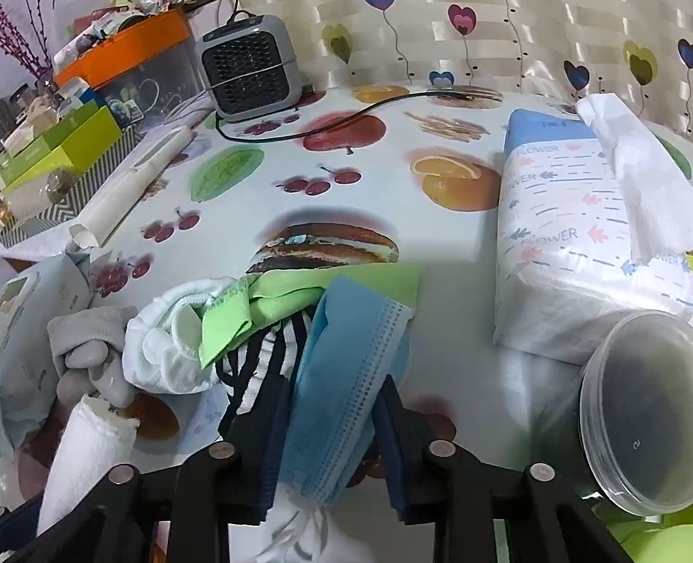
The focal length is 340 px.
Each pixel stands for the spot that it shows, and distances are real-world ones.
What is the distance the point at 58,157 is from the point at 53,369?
392 millimetres

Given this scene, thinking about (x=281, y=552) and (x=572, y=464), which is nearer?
(x=572, y=464)

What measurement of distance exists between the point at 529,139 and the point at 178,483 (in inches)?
8.09

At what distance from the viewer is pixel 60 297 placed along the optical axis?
19.2cm

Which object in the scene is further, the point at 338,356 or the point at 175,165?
the point at 175,165

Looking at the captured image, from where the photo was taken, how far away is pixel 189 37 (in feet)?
1.653

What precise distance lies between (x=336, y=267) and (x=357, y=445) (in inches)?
4.50

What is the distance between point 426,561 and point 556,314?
0.110m

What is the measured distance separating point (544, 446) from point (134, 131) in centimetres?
69.8

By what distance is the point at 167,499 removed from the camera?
5.8 cm

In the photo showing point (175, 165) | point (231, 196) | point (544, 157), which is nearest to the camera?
point (544, 157)

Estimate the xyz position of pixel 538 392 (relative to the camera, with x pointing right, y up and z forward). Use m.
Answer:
(0.089, -0.049, 0.131)

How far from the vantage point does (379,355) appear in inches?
4.22

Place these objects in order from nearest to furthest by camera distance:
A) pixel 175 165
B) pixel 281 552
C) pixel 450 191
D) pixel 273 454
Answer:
pixel 273 454
pixel 281 552
pixel 450 191
pixel 175 165

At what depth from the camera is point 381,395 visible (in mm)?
103

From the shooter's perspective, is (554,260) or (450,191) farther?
(450,191)

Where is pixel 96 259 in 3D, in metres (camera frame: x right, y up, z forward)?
(-0.245, 0.026, 0.266)

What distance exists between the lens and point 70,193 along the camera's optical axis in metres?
0.356

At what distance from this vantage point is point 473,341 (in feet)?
0.507

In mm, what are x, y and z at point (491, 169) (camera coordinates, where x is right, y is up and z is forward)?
(114, 88, 237)

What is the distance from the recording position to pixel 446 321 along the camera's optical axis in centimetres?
16.4

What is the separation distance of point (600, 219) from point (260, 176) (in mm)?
264

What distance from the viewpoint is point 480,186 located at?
0.742ft
